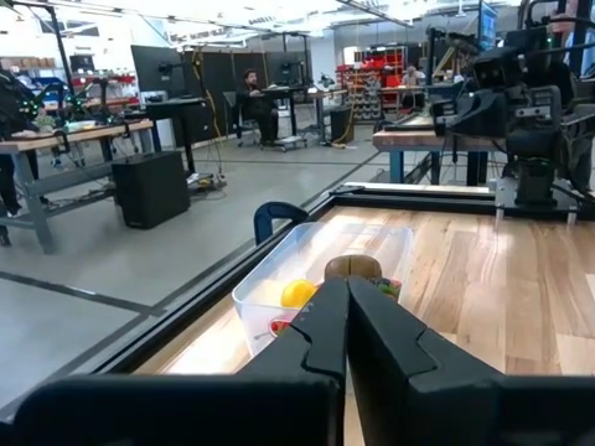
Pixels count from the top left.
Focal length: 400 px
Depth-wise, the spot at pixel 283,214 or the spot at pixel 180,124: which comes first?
spot at pixel 283,214
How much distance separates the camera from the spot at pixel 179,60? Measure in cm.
425
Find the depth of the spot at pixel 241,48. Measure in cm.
519
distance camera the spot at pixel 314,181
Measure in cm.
424
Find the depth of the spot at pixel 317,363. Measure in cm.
6
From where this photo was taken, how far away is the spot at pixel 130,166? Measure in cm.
326
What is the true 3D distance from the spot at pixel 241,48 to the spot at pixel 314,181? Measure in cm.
222
